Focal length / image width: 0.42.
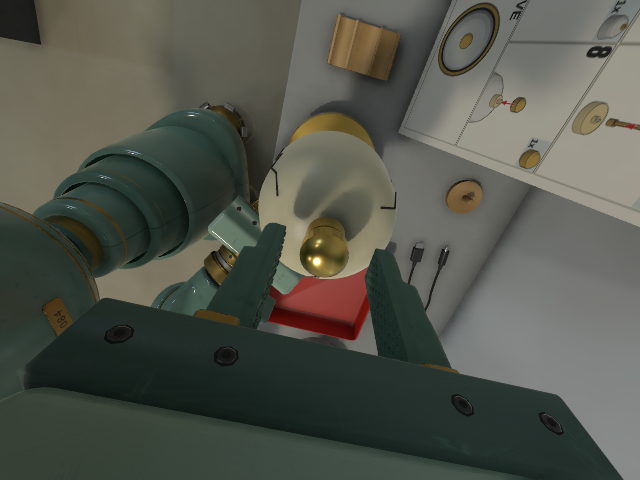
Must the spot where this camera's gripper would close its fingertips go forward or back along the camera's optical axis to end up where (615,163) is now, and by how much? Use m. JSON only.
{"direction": "forward", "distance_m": 0.054}

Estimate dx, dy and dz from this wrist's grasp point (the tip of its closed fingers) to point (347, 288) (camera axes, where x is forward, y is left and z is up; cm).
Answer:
(35.6, -4.6, -8.1)

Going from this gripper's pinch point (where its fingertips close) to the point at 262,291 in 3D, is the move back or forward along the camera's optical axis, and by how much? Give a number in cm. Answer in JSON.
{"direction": "back", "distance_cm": 5.6}

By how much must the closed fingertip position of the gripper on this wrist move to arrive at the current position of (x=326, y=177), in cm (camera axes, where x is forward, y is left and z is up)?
(1.4, 0.0, 4.4)

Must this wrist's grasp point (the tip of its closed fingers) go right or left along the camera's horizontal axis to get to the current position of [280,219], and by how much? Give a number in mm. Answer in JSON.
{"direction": "left", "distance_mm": 29}

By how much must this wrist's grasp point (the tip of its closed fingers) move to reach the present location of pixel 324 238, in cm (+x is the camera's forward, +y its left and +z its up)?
(-0.9, 0.1, 0.7)

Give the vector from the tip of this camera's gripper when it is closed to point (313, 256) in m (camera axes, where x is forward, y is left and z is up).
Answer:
(-0.009, 0.007, -0.002)

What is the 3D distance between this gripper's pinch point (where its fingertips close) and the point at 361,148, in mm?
83

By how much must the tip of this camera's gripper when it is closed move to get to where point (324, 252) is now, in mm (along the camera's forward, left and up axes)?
(-10, 2, 0)

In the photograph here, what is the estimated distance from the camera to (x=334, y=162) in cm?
17.0

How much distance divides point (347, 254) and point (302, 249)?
0.94 inches

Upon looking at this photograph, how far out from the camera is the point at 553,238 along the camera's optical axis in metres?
0.362

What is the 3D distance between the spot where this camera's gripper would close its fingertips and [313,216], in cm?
2.9

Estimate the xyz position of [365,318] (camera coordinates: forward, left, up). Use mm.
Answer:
(491, -79, -137)

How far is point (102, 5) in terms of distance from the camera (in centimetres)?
97.8

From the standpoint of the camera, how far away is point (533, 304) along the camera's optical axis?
36.7 cm

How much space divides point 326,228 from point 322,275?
0.083ft

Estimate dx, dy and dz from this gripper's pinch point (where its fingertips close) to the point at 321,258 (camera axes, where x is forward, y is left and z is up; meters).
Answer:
(-0.010, 0.003, -0.003)

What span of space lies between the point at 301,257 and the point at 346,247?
24mm

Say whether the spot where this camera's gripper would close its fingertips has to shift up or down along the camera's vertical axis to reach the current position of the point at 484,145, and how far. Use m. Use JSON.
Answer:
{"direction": "up", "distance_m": 0.103}
